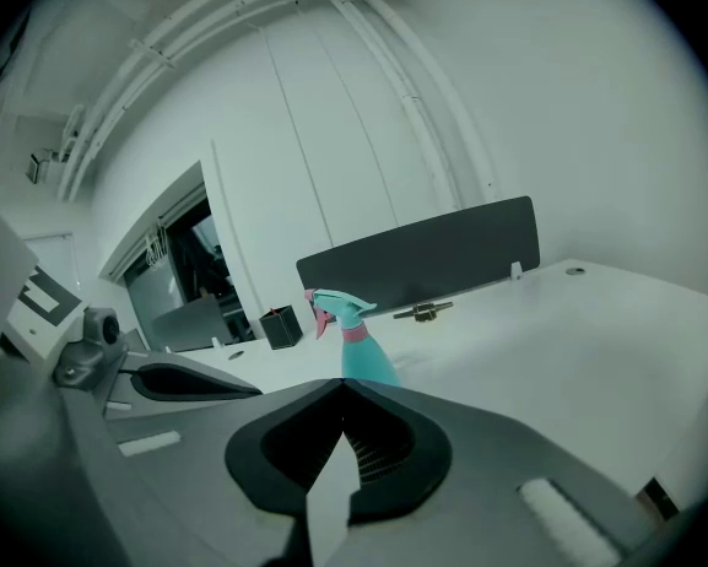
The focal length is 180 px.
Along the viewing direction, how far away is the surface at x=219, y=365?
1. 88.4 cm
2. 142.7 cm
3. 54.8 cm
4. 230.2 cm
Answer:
3
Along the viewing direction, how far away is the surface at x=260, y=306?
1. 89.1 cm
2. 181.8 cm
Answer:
1
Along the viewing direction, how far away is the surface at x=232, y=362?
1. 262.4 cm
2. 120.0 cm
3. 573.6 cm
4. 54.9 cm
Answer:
4
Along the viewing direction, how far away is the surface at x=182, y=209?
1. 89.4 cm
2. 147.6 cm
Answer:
1
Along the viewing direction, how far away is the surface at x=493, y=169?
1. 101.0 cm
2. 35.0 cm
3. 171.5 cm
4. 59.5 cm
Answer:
4
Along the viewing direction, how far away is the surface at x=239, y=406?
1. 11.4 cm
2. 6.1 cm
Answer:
2
